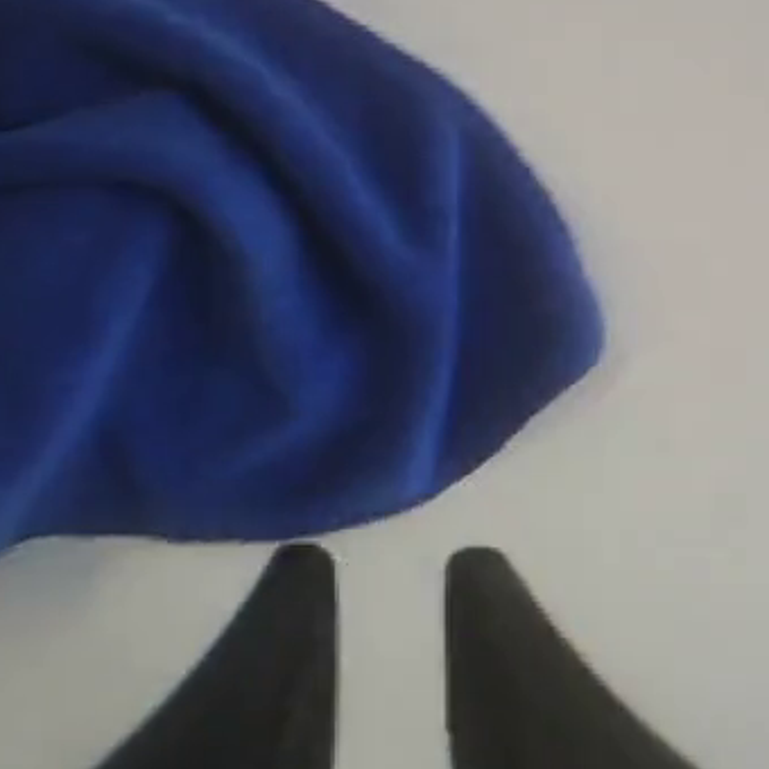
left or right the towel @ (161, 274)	left
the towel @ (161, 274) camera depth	25.2 centimetres
